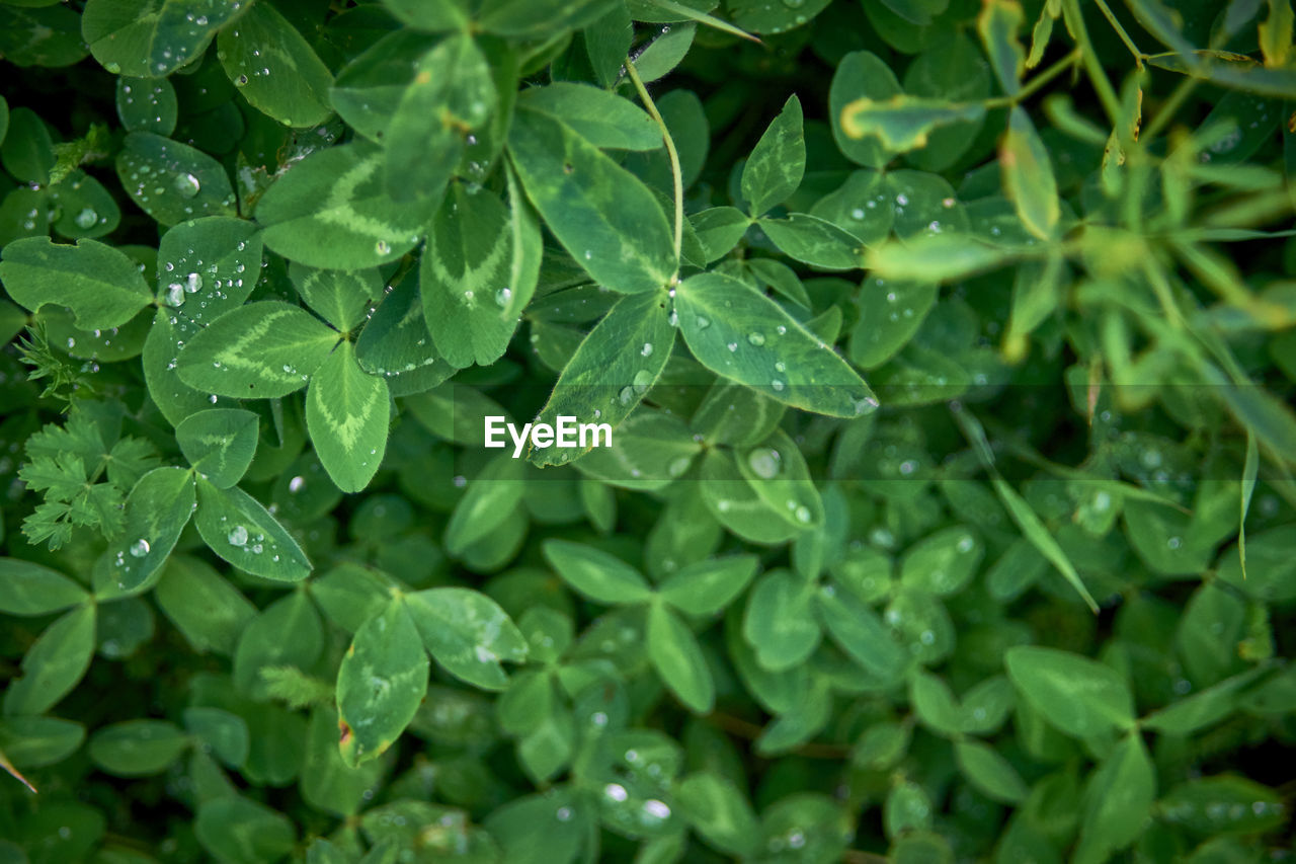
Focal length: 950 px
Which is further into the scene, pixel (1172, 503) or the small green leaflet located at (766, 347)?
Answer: pixel (1172, 503)
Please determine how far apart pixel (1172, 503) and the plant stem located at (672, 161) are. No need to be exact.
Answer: approx. 12 cm
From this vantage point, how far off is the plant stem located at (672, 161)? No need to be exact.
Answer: approx. 13 cm
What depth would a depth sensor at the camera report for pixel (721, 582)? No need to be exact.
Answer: approx. 18 cm
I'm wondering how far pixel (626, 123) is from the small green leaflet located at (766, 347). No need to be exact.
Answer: approx. 3 cm
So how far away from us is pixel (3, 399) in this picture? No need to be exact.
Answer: approx. 16 cm
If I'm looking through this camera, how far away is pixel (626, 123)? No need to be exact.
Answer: approx. 12 cm
